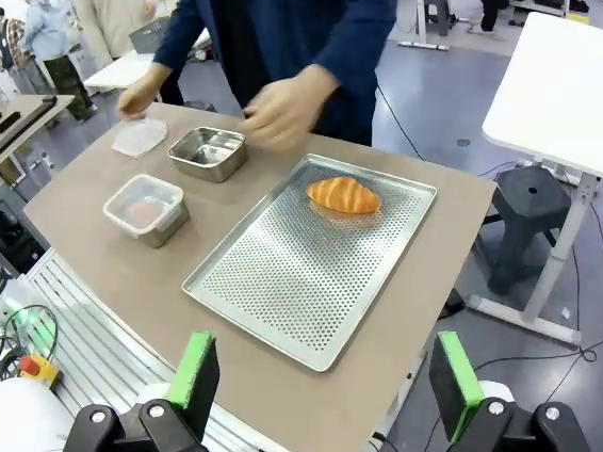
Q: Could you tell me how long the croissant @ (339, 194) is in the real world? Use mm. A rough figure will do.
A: 133 mm.
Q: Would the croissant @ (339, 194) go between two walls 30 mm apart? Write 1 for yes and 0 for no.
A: 0
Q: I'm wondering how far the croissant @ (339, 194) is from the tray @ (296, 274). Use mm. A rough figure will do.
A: 165 mm.
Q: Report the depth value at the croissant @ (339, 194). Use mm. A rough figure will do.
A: 695 mm.
